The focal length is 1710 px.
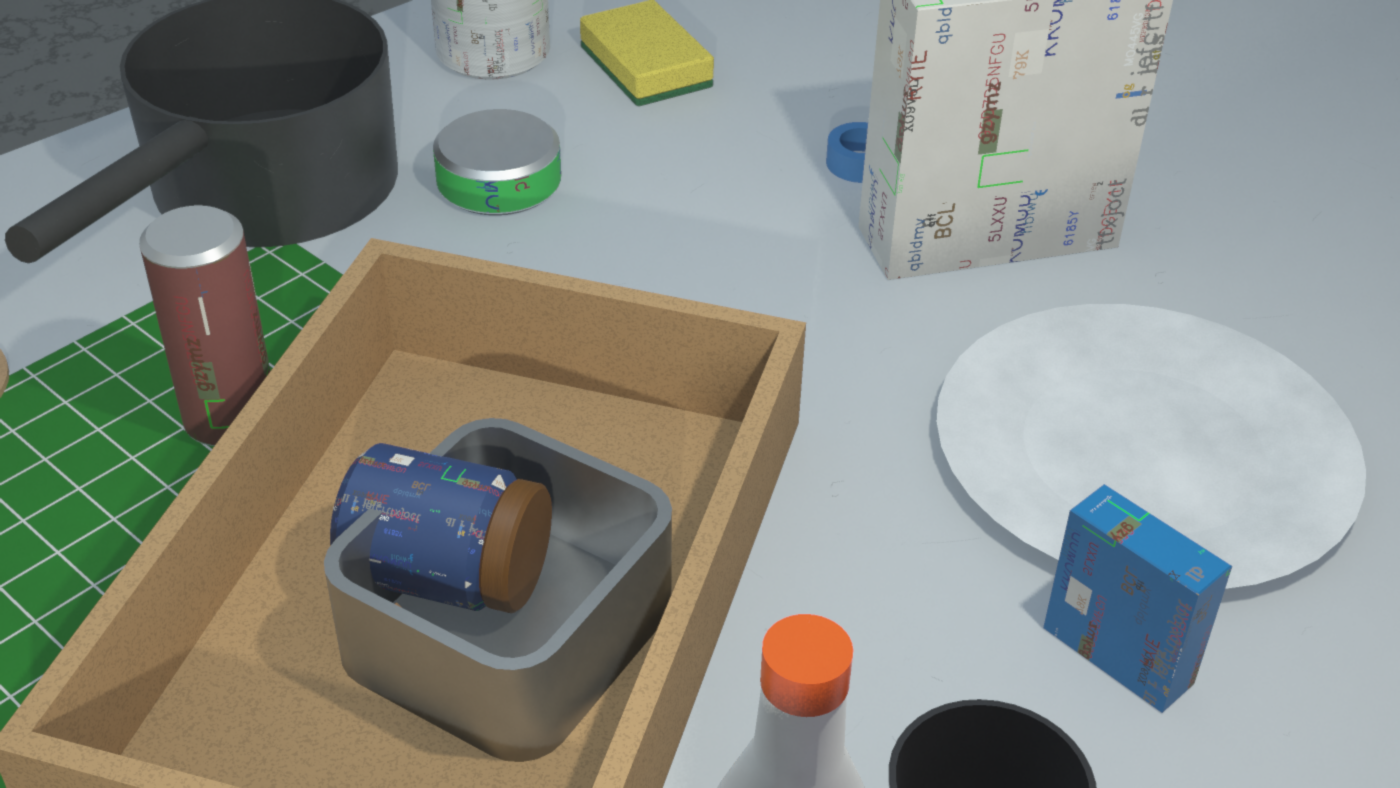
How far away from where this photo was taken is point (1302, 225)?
1148 mm

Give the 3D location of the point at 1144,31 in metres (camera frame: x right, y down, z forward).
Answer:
(0.264, -0.216, 1.016)

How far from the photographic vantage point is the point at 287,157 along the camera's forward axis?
106.8cm

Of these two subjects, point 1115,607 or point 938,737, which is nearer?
point 938,737

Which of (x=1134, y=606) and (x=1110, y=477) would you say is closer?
(x=1134, y=606)

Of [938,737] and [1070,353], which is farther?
[1070,353]

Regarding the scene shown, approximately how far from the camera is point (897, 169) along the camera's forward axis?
1042 mm

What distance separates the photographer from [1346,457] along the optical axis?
37.64 inches

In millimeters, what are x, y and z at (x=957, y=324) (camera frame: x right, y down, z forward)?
(160, -43, 1061)

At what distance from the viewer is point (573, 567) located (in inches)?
35.14

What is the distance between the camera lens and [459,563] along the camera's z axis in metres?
0.824

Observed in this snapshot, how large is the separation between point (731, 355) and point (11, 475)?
0.404 m

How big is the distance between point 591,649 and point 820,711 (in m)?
0.257

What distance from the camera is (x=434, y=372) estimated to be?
39.88 inches

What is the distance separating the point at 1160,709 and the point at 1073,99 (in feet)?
1.277

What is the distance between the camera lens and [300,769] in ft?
2.615

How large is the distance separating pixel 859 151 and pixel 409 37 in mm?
369
